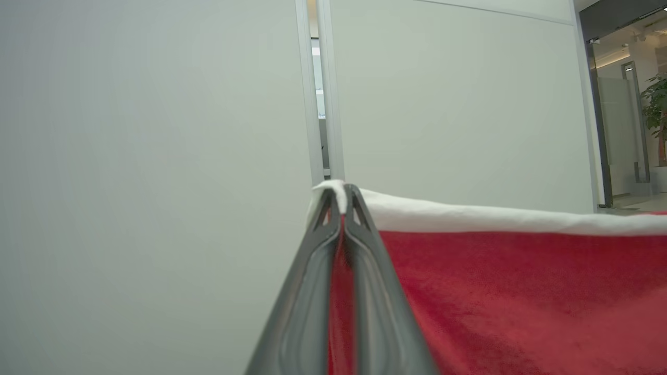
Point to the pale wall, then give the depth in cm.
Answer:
(156, 156), 55.1 cm

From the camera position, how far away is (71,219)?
0.50 m

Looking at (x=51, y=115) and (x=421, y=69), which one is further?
(x=421, y=69)

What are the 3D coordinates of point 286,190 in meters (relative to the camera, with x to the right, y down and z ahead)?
(-0.114, 0.027, 0.623)

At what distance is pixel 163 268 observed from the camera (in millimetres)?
545

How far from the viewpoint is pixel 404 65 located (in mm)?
699

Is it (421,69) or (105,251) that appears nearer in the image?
(105,251)

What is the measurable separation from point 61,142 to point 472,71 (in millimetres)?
1051

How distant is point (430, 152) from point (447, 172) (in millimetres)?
81

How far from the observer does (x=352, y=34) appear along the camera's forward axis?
0.66 meters

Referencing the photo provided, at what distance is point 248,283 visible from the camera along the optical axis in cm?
59.1

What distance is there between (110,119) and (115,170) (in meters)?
0.11

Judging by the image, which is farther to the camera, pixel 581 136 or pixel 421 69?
pixel 581 136

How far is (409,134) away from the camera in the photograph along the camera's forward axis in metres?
0.70

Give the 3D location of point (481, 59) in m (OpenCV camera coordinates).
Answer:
(0.454, -0.369, 0.765)

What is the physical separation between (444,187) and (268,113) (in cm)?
52.4

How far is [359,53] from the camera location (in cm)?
66.8

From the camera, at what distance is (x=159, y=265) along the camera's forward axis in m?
0.54
